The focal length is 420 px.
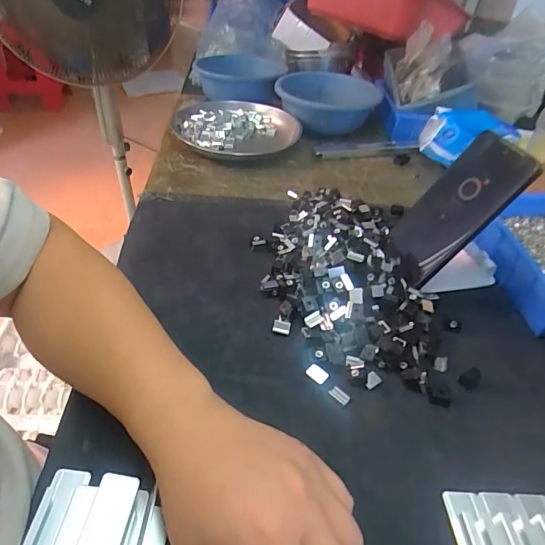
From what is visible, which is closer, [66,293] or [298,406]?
[66,293]

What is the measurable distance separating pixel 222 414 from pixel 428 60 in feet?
2.309

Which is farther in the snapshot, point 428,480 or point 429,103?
point 429,103

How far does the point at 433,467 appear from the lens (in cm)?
34.2

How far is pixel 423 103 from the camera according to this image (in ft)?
2.502

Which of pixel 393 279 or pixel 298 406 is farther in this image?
pixel 393 279

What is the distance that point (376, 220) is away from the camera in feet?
1.886

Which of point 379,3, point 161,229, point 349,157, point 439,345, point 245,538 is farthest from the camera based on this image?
point 379,3

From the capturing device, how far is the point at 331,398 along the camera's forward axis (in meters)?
0.376

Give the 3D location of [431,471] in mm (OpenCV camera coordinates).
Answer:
(118, 150, 340)

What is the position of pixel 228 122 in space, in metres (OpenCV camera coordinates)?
(-0.085, -0.284, 0.781)

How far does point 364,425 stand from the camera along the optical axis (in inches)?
14.36

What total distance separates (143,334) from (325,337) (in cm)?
17.7

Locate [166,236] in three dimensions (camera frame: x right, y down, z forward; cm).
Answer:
(-13.7, -4.7, 53.1)

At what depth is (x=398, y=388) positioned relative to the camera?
1.290 feet

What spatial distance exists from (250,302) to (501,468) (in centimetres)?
25.2

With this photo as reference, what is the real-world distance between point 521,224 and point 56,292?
560 mm

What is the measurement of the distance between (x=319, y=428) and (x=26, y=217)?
296mm

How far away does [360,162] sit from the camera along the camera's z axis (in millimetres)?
746

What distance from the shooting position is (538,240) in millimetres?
559

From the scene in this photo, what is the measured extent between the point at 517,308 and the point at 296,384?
10.76 inches

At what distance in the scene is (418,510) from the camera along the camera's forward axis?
0.317 metres

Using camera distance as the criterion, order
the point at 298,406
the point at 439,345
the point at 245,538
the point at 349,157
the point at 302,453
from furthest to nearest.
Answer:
the point at 349,157 → the point at 439,345 → the point at 298,406 → the point at 302,453 → the point at 245,538
